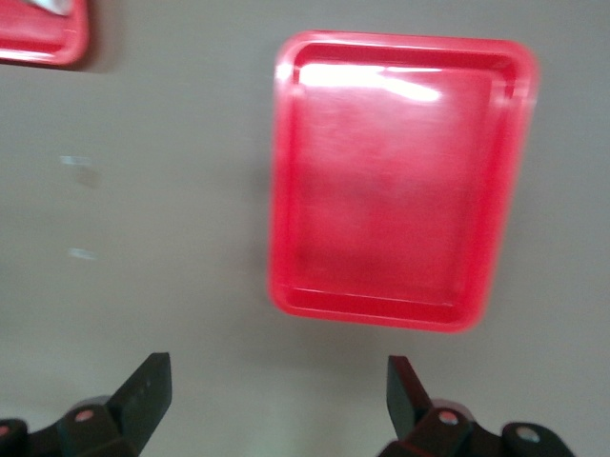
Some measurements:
The side offset from the fingertips to the tray located at (x=401, y=182) works out to 13 centimetres to the right.
Measured along the approach axis, the fingertips are short of the tray located at (x=401, y=182) by 29 centimetres.
To aim directly at the tray located at (x=401, y=182), the end effector must shift, in its own camera frame, up.
